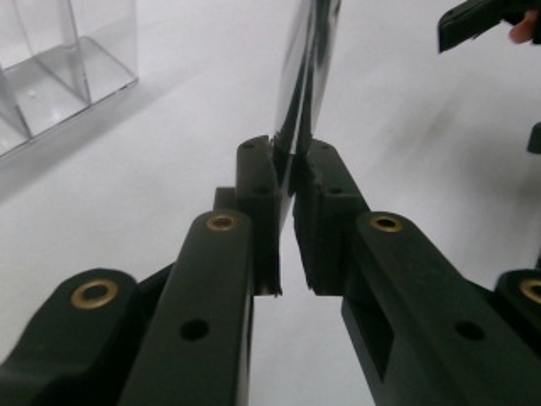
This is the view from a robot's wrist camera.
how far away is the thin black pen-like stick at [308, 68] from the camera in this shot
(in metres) 0.09
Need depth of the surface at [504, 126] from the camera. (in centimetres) 35
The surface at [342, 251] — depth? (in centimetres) 9
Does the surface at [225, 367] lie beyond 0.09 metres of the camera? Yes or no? No
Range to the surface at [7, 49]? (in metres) 0.16
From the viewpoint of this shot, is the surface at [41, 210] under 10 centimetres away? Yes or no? No
